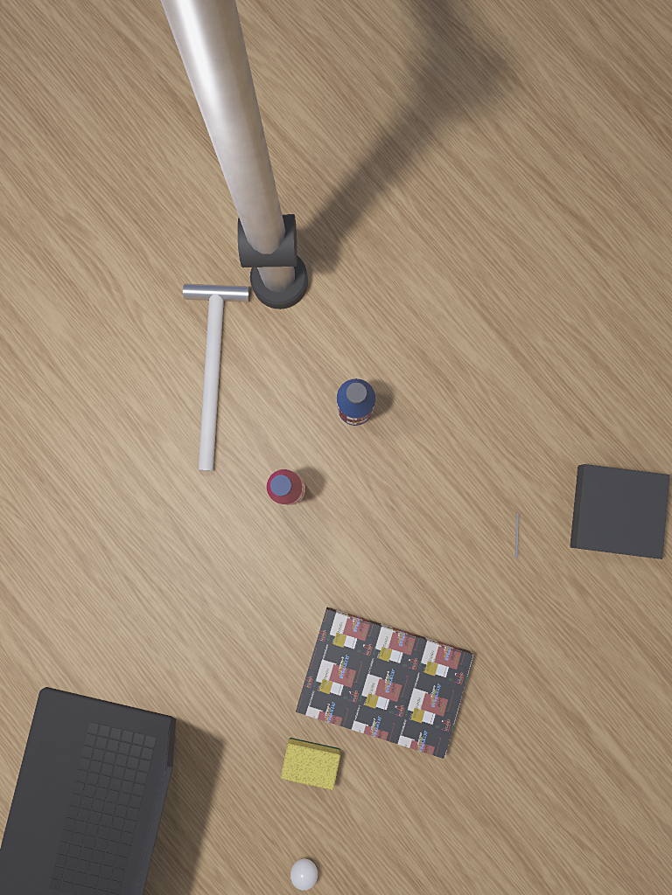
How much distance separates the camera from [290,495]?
3.529 ft

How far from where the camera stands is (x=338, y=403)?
111.7 cm

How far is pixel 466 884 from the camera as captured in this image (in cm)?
115.6

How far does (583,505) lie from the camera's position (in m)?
1.171

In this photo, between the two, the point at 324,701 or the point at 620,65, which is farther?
the point at 620,65

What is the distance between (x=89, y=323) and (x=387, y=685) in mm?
782

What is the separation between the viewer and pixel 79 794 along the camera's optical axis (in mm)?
1166

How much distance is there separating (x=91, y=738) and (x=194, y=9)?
105.8 cm

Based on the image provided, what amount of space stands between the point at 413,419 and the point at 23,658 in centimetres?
75.8

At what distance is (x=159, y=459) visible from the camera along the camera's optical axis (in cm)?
122.5

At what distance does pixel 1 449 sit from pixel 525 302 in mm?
924

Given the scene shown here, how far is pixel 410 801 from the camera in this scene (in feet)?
3.834

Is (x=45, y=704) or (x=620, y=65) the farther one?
(x=620, y=65)

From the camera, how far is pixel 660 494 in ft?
3.841

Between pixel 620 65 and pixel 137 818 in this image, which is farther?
pixel 620 65

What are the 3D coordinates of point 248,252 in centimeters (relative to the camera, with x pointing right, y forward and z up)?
(-12.4, 103.3, 27.8)

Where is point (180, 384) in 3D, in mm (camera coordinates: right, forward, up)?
(-264, 1237, 108)
